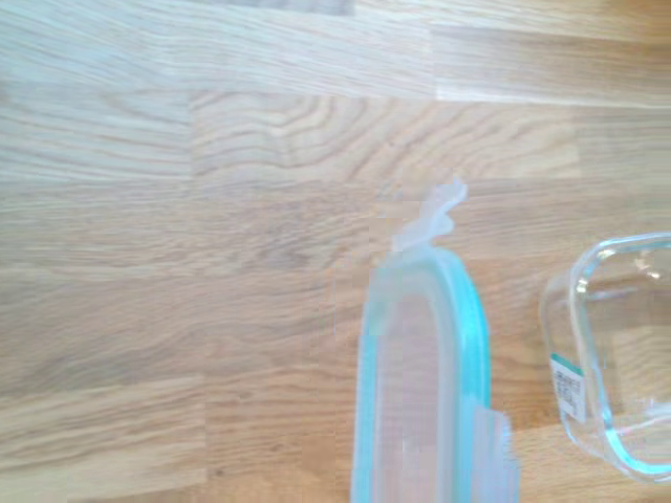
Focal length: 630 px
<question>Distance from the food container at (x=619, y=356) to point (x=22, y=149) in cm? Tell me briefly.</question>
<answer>Looks like 35.6 centimeters.</answer>
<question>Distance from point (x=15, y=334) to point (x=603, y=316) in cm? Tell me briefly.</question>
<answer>Looks like 33.0 centimeters.</answer>
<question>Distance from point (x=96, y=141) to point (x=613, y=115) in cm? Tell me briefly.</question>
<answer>Looks like 33.3 centimeters.</answer>
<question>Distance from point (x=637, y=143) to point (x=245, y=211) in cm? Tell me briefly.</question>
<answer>Looks like 28.1 centimeters.</answer>
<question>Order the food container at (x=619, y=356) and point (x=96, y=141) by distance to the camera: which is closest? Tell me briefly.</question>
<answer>Point (x=96, y=141) is closer to the camera.</answer>
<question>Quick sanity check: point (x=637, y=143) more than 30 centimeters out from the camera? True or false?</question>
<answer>true</answer>
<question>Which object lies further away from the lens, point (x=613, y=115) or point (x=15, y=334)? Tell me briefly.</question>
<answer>My answer is point (x=613, y=115).</answer>
